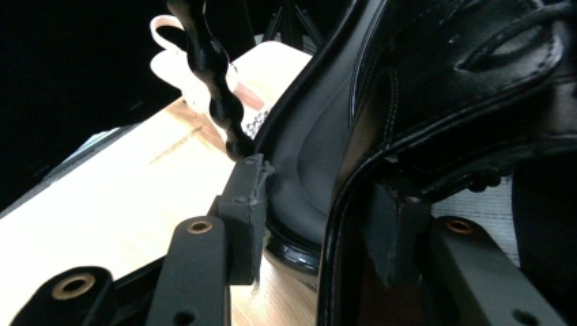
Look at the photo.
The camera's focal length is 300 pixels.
Looking at this photo, what's the depth of the spot at pixel (46, 71)? No need to be exact.
87 cm.

What depth would a depth sensor at the camera report for the spot at pixel (211, 152)? No need to be exact.
36 cm.

The spot at pixel (206, 163) or the spot at pixel (406, 207), farther from camera?
The spot at pixel (206, 163).

Taking the spot at pixel (104, 65) as the closer one, how much farther is the spot at pixel (264, 37)? No need to be exact.
34 cm.

need distance the spot at pixel (211, 152) to the spot at pixel (406, 207)
No need to be exact.
31 cm.

How much distance separates the camera from the spot at pixel (289, 27)? No need to be exact.
126 cm.

